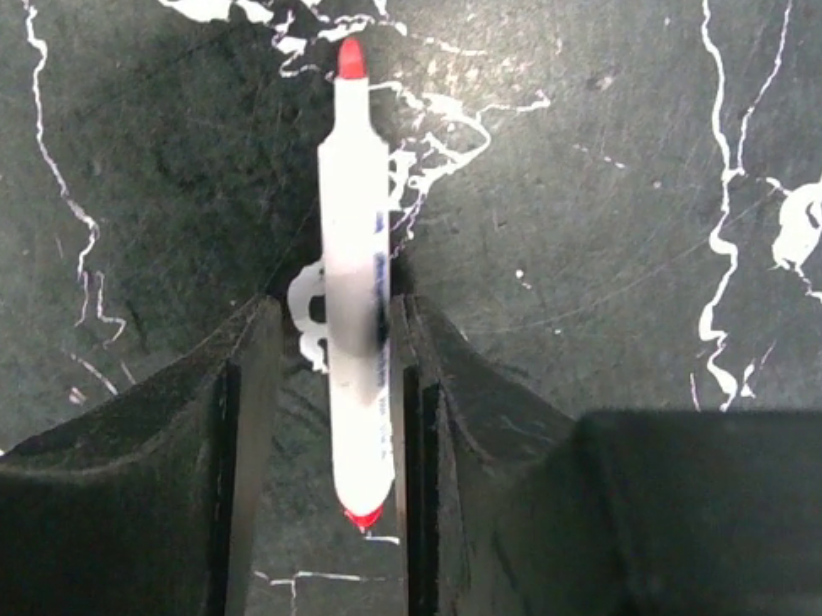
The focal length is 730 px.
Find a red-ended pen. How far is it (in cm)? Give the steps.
Position in the image: (350, 151)
Edge pixels: (324, 285), (387, 284)
Size in pixels = √((387 - 324)² + (285 - 284)²) = 63 px
Physical size ≈ 1.2 cm
Depth = focal length · physical size / size in pixels = 730 · 1.2 / 63 = 13.9 cm
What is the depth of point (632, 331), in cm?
16.9
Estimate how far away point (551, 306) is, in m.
0.162
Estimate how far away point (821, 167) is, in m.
0.155
